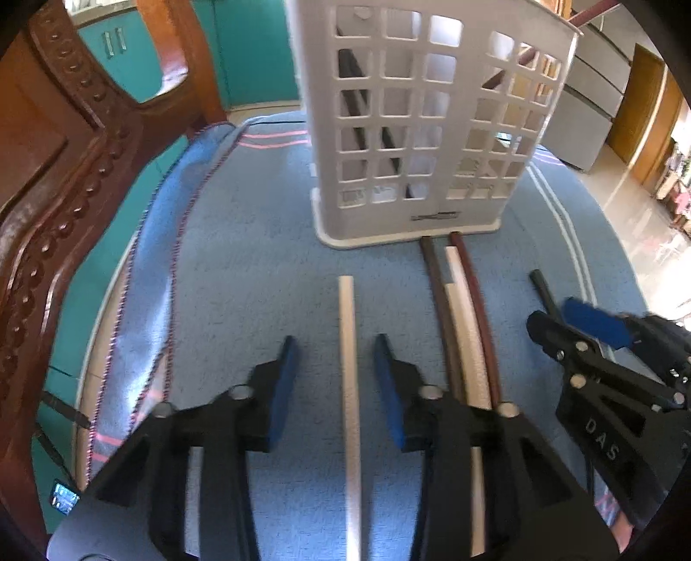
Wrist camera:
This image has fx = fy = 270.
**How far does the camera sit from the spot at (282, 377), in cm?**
9.8 cm.

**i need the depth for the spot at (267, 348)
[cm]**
14.6 cm.

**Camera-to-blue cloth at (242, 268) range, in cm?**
17.5 cm.

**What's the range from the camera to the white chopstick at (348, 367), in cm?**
13.8 cm.

